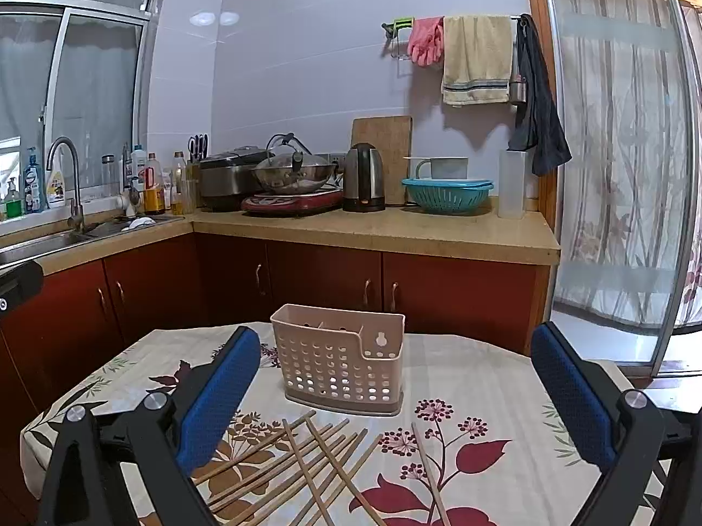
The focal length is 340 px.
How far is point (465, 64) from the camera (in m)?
1.071
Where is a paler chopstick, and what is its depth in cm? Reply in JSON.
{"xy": [434, 489], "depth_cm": 30.5}
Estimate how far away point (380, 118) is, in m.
1.294
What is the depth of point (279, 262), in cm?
91.6
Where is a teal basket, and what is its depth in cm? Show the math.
Position in the image: (437, 197)
Opposite edges: (410, 196), (487, 197)
Apparent span = √((487 - 410)² + (197 - 196)²) = 77 px
Real span ≈ 25.0 cm
Distance from the camera = focal length · real span / apparent span = 340 · 25.0 / 77 = 110.4 cm
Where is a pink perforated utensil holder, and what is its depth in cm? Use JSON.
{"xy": [340, 361], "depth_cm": 42.7}
